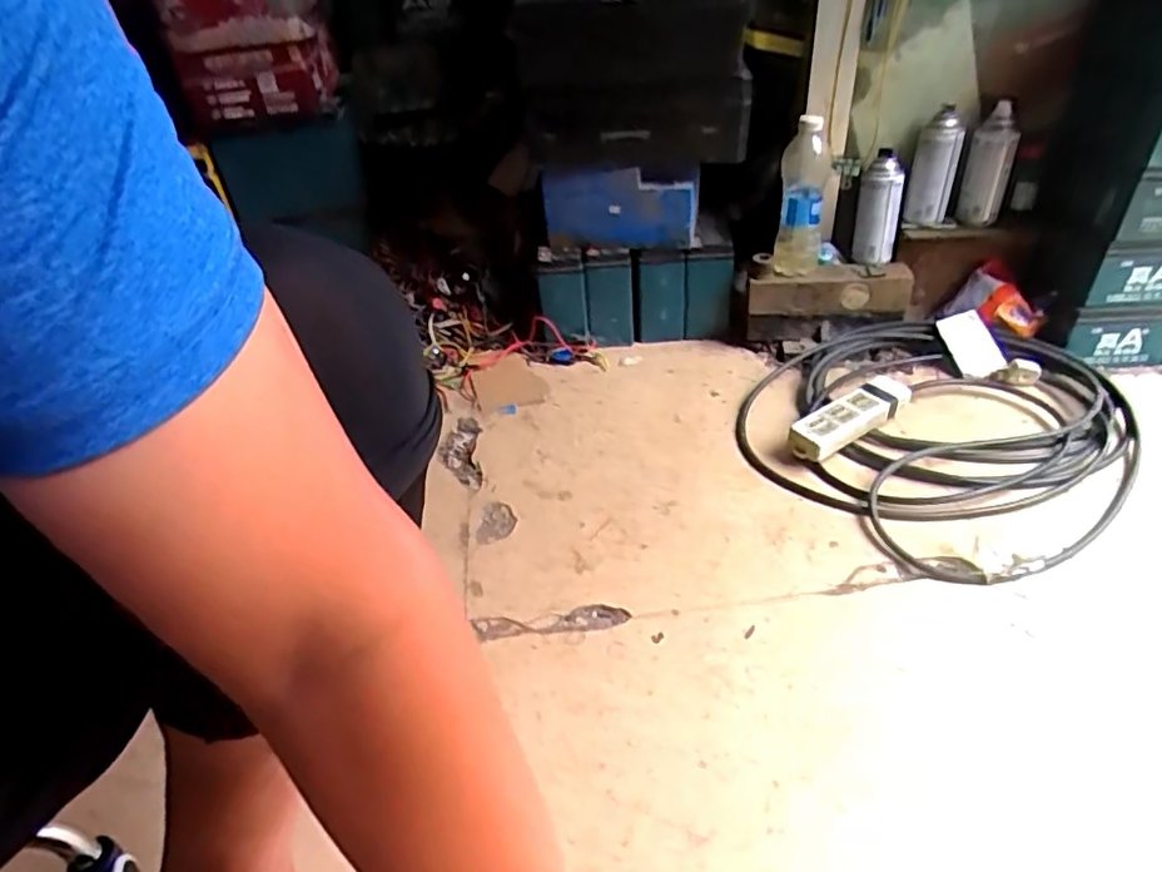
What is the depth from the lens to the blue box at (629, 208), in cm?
109.9
